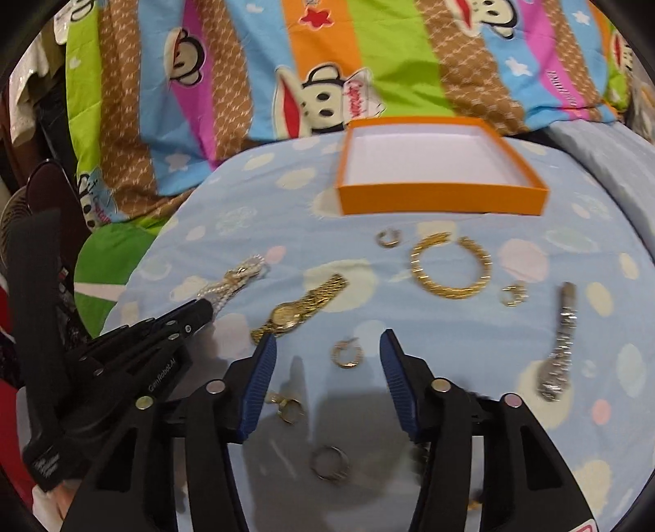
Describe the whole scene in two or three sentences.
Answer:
Several pieces of jewelry, including watches, rings and a gold bangle, are spread out on a light blue cloth with pastel dots, near an open orange box with a pale inside. Behind them is a brightly colored fabric printed with cartoon monkey faces. Black gripper parts with blue pads on the fingertips reach in from the bottom of the view.
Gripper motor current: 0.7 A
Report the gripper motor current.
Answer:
0.7 A
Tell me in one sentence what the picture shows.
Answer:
A black gripper with blue-padded fingers is held over watches, rings and other jewelry scattered on a dotted light blue cloth beside an empty orange box.
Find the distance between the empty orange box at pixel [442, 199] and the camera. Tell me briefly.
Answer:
Maybe 0.196 m.
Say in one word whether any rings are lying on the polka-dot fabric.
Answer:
Yes
